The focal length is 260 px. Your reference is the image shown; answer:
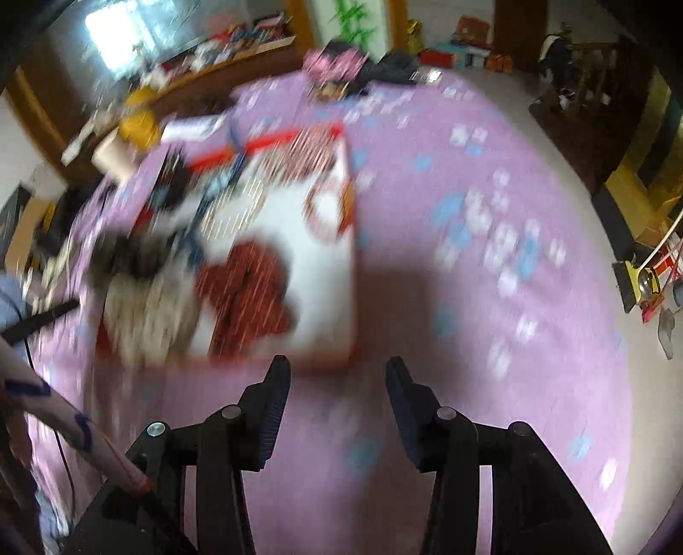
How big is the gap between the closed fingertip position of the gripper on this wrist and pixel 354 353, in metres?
0.05

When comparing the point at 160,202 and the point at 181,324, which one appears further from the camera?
the point at 160,202

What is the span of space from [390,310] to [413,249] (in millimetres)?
57

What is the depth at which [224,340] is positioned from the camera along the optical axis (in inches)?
6.63

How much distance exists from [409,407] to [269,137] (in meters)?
0.32

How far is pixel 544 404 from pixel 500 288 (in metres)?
0.10

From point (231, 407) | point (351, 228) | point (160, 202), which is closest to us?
point (231, 407)

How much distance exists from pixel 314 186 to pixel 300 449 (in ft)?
0.76

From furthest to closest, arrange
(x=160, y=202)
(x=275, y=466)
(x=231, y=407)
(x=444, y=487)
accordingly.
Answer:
1. (x=160, y=202)
2. (x=275, y=466)
3. (x=231, y=407)
4. (x=444, y=487)

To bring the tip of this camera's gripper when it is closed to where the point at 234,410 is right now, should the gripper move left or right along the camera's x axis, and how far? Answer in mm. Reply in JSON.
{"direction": "left", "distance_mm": 35}

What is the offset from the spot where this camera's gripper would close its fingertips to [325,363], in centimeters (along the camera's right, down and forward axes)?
(-0.9, 1.1, 4.6)

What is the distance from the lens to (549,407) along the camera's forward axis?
0.13 metres

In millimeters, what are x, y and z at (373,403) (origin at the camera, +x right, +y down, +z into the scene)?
(24, 71, 159)

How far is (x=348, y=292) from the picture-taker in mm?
195

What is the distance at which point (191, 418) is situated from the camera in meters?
0.17

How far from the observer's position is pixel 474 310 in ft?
0.57

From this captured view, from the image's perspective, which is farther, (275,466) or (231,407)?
(275,466)

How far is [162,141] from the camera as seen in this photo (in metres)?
0.42

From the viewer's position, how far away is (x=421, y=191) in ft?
0.76

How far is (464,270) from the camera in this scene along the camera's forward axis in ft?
0.62

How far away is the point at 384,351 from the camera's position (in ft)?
0.57

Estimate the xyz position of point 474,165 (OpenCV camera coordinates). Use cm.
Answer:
(15.5, -14.5, 24.1)

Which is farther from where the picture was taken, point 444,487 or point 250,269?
point 250,269

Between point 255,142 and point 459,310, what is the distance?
11.68 inches

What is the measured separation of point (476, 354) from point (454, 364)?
0.02 m

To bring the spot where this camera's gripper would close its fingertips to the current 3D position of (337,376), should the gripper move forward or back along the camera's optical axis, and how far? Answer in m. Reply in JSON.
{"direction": "forward", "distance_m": 0.042}

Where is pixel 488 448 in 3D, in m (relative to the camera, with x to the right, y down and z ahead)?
(0.047, 0.048, 0.061)
